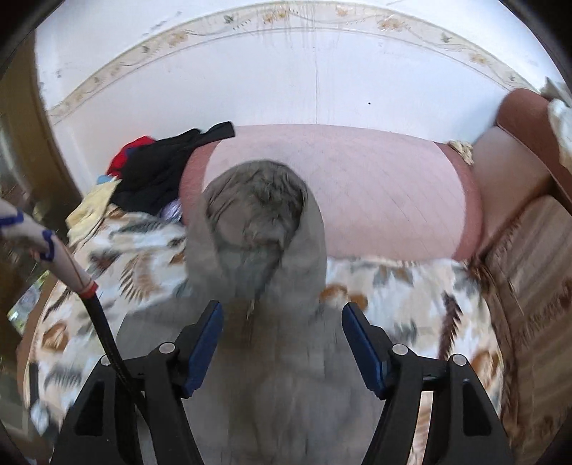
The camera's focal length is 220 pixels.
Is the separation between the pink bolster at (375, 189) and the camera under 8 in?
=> no
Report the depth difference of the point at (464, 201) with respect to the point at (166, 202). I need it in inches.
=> -7.3 in
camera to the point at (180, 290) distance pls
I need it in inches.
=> 16.0 in
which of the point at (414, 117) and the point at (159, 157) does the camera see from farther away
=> the point at (159, 157)
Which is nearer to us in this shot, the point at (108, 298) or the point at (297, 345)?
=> the point at (297, 345)
